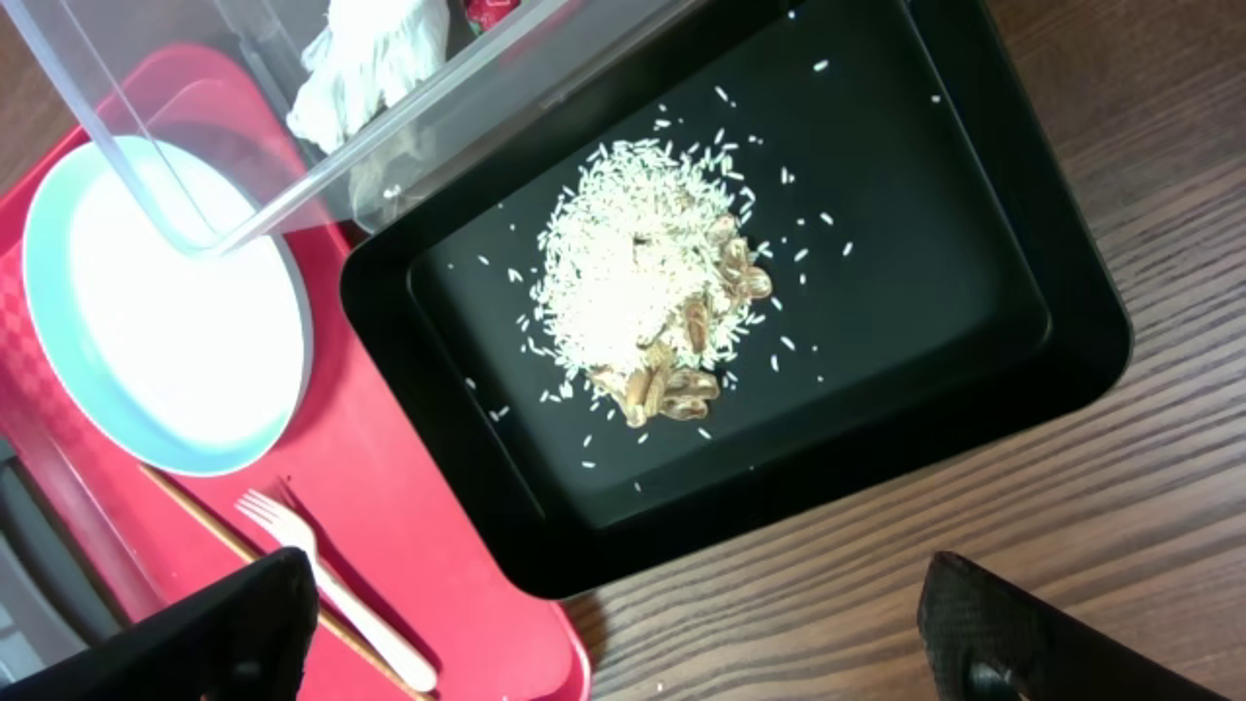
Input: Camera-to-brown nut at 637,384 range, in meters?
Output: It's 0.291 metres away.
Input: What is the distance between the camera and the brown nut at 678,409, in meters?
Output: Maybe 0.294 metres.
